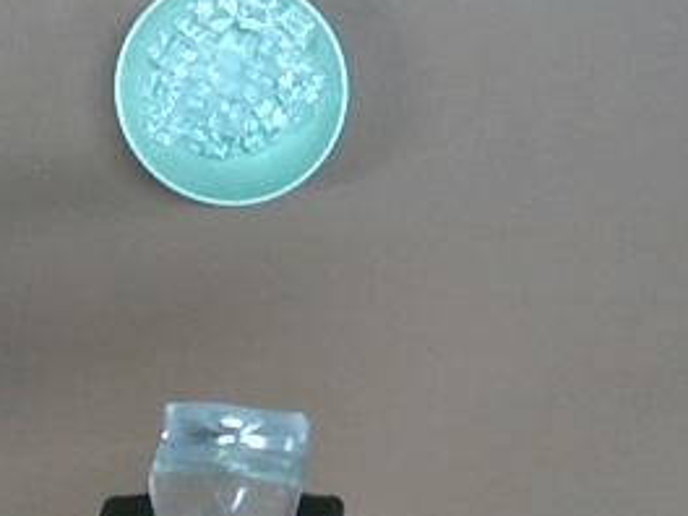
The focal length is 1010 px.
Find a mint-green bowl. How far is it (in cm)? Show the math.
Location: (243, 178)
Edges: (115, 88), (347, 88)
Size in the image = 347 - 115 = 232 px
Physical size: about 13.5 cm
Distance = focal length * physical size / size in the image = 1010 * 13.5 / 232 = 58.8 cm
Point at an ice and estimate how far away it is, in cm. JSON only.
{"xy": [225, 480], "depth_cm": 16.0}
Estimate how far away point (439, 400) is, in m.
0.670
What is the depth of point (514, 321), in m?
0.659
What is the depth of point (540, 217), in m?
0.646
